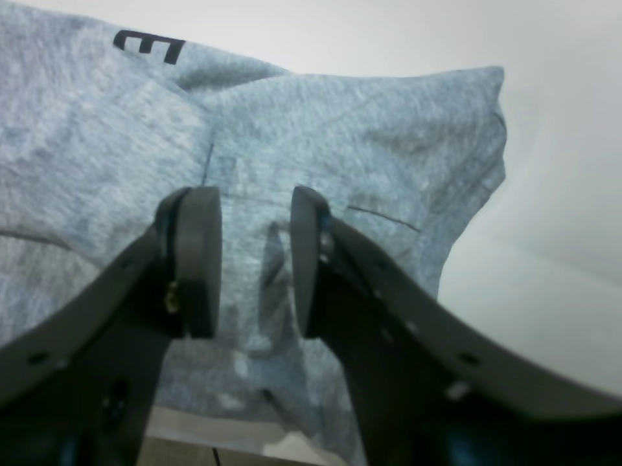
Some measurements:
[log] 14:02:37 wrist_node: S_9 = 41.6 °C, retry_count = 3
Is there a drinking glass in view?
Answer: No, there isn't.
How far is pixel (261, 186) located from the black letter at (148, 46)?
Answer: About 3.6 in.
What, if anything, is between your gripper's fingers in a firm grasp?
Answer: Nothing; the fingers look open.
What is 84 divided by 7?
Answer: 84 divided by 7 is 12.
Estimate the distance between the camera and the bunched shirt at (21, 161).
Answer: About 5.8 in.
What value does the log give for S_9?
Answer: The log gives S_9 as 41.6 °C.
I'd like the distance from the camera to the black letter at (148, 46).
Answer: About 6.7 in.
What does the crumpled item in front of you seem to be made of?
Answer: It seems to be made of soft, heathered knit fabric.
